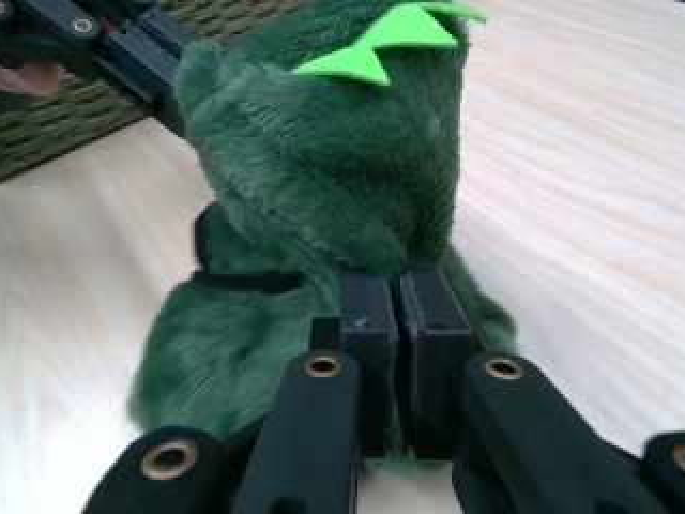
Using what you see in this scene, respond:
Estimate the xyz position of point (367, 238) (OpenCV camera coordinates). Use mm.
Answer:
(5, -4, 95)

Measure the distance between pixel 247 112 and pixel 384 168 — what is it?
0.029 m

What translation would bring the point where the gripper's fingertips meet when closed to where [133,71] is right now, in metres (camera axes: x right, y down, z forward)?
(-0.076, -0.067, 0.038)

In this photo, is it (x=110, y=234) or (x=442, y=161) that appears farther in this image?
(x=110, y=234)

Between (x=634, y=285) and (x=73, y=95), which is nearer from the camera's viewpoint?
(x=634, y=285)

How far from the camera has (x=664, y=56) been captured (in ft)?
1.111

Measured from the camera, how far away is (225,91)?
9.2 centimetres

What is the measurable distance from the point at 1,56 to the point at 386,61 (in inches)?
5.24

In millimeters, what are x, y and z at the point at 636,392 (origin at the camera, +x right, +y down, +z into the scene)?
(120, 55, 189)

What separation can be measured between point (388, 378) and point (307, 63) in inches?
2.53

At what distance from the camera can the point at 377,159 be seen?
0.308 feet

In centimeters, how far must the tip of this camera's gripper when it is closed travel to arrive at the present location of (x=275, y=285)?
3.9

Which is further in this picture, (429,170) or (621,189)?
(621,189)

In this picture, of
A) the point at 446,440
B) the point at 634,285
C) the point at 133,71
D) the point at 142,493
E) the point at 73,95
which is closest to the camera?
the point at 142,493

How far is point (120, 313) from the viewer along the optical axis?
0.242 metres

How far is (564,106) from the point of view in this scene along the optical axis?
313mm

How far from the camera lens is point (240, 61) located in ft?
0.314

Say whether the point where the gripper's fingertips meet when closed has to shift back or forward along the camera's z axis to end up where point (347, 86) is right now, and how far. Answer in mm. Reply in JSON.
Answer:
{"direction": "back", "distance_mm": 20}

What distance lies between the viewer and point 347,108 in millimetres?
92

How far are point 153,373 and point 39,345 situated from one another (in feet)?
0.451

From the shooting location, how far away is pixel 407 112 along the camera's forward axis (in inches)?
3.70

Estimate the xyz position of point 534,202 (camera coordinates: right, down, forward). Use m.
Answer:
(0.107, -0.031, 0.261)

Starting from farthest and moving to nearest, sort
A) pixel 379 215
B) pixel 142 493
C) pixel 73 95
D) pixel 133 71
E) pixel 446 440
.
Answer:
pixel 73 95
pixel 133 71
pixel 379 215
pixel 446 440
pixel 142 493

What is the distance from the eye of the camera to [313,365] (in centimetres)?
7.0

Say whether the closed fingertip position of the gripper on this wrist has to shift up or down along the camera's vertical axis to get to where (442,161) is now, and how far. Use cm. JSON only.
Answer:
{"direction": "up", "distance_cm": 2.7}

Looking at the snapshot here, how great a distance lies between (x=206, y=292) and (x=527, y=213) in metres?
0.183

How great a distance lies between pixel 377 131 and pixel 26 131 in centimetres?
32.6
